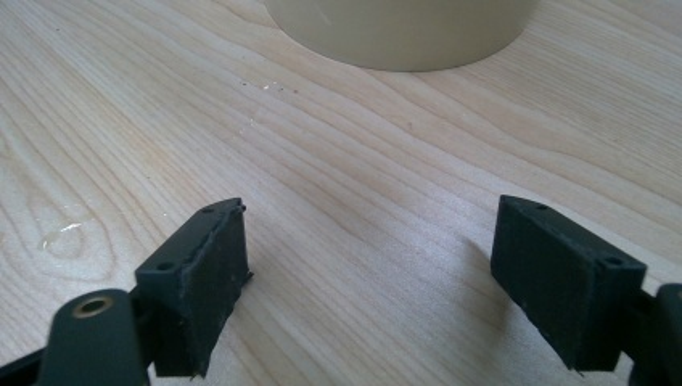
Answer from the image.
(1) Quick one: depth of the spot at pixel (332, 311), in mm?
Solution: 98
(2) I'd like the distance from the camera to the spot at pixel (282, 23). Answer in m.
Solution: 0.156
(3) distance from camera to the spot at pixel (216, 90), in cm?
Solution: 13.9
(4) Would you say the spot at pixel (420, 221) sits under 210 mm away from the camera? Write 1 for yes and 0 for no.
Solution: 1
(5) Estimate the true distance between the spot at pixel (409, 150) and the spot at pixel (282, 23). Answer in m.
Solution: 0.085
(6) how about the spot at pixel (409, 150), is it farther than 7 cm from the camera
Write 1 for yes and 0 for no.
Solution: 1
